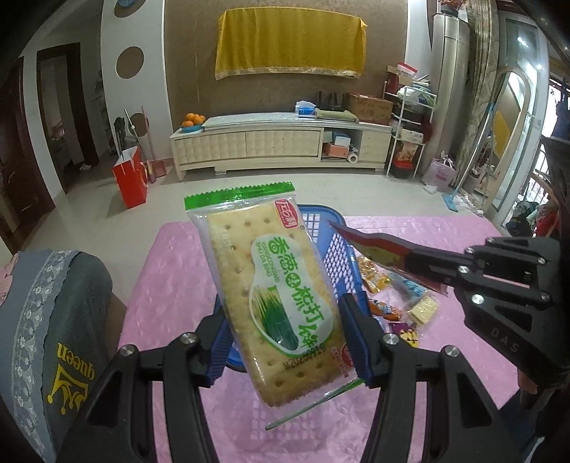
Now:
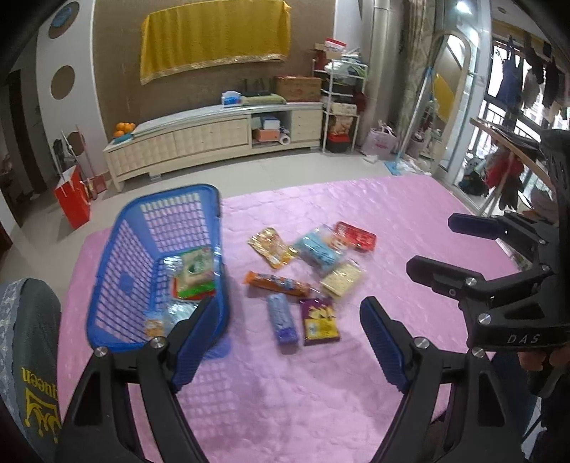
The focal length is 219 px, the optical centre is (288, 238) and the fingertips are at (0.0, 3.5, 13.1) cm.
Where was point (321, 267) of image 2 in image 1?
[411, 297]
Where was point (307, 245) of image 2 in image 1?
[400, 276]
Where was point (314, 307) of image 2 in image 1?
[403, 331]
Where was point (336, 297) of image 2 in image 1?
[421, 324]
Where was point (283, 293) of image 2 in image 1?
[382, 316]
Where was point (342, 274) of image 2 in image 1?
[426, 305]
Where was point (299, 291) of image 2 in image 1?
[394, 316]
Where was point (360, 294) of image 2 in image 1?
[435, 324]
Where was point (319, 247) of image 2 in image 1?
[409, 279]
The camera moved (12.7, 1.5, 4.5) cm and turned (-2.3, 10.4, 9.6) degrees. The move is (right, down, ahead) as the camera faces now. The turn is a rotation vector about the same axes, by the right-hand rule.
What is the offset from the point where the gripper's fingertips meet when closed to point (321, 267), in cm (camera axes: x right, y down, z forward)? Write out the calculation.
Match in image 1: (411, 297)
Lens distortion: too large to triangulate
Estimated depth ≈ 36.5 cm
Right of the camera = (x − centre x) × depth ÷ focal length = (321 − 288) × 36.5 ÷ 219 = 5.5 cm
Down from the camera = (y − centre y) × depth ÷ focal length = (267 − 238) × 36.5 ÷ 219 = 4.8 cm
Offset = (right, down, depth) − fingertips = (5.5, 4.8, 36.5) − (0.0, 3.5, 13.1) = (5.5, 1.3, 23.4) cm
Between the fingers? no
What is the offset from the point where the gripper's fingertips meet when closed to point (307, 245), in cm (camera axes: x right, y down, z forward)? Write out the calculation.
Match in image 1: (400, 276)
Lens distortion: too large to triangulate
Estimated depth ≈ 38.0 cm
Right of the camera = (x − centre x) × depth ÷ focal length = (307 − 288) × 38.0 ÷ 219 = 3.3 cm
Down from the camera = (y − centre y) × depth ÷ focal length = (245 − 238) × 38.0 ÷ 219 = 1.2 cm
Offset = (right, down, depth) − fingertips = (3.3, 1.2, 38.0) − (0.0, 3.5, 13.1) = (3.3, -2.3, 24.9) cm
Between the fingers? no
